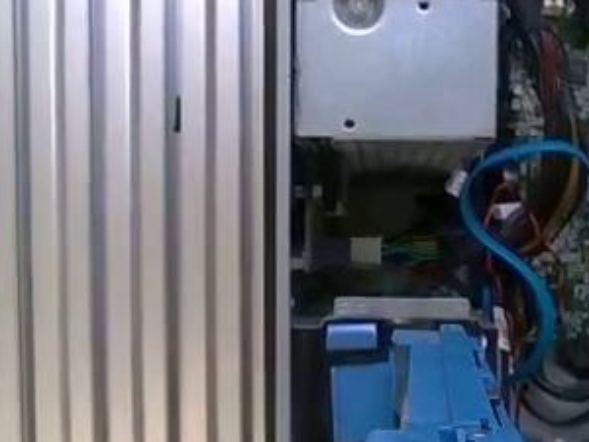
### Where along the depth axis is the surface at 63,40, counting from the camera? Report lengths in metres.
Estimated at 0.423 m.

### Where along the depth axis is the surface at 556,126, counting from the camera? Report lengths in metres.
Estimated at 0.310 m.

### Where along the depth axis is the surface at 448,8, counting from the camera? Report lengths in metres.
Estimated at 0.241 m.

### Where along the depth axis is the surface at 18,384, counting from the camera? Report lengths in metres.
Estimated at 0.416 m.

### Where along the depth axis is the surface at 450,228, counting from the camera? Report lengths in metres.
Estimated at 0.341 m.

### Where along the depth axis is the surface at 69,274, counting from the camera? Report lengths in metres.
Estimated at 0.417 m.

